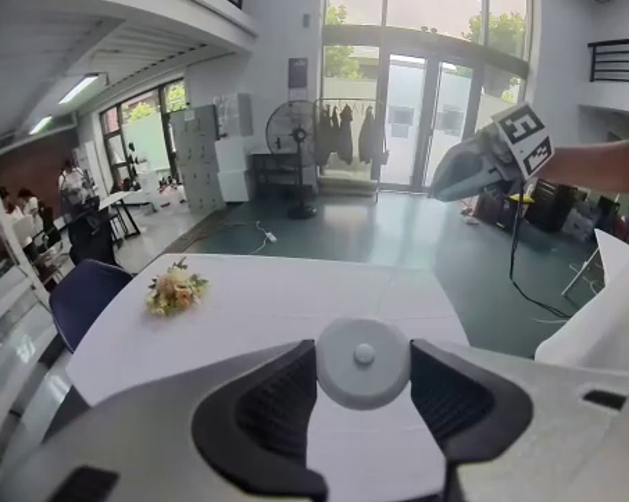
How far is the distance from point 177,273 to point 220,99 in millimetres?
3608

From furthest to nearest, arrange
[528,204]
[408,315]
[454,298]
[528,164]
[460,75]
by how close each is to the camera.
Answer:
[460,75], [528,204], [454,298], [408,315], [528,164]

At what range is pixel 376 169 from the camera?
3536 millimetres

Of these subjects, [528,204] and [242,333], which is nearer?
[242,333]

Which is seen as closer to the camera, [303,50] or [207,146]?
[303,50]

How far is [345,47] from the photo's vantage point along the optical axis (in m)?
2.578

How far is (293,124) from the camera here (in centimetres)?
319.2

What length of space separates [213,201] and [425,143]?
4.104 metres

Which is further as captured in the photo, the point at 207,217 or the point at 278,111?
the point at 207,217

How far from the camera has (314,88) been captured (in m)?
2.823

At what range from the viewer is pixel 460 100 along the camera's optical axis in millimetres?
2543

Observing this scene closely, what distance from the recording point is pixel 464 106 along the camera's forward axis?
2.571m

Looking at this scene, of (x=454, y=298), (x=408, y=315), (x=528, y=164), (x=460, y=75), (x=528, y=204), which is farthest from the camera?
(x=460, y=75)

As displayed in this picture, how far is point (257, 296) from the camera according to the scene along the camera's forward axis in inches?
26.38

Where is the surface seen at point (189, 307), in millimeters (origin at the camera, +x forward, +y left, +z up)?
(643, 404, -179)

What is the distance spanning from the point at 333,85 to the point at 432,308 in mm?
3863

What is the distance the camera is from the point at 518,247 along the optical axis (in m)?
1.949

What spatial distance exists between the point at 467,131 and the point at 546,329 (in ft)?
11.538

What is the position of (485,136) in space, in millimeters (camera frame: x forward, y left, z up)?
(222, -252, 177)

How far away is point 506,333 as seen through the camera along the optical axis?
3.695 ft

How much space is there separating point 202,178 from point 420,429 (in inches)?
173.01

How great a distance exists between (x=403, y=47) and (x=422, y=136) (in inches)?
63.37

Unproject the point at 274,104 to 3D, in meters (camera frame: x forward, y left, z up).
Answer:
(3.091, 0.769, 2.411)
